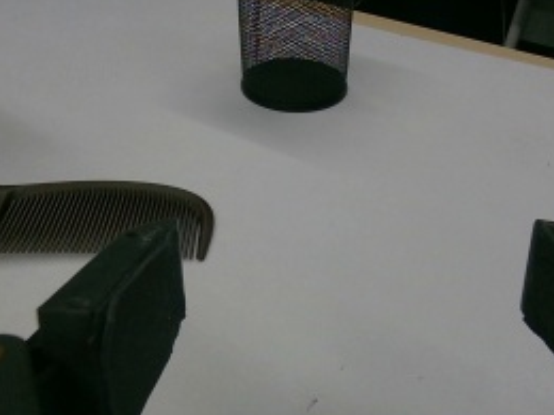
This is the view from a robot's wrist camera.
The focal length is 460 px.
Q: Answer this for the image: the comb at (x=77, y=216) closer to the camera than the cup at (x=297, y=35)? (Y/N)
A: Y.
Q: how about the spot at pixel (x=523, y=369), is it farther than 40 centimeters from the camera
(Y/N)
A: N.
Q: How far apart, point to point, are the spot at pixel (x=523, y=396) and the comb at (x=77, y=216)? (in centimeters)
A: Around 22.1 centimeters.
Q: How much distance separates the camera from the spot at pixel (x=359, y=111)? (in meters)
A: Close to 0.340 meters.
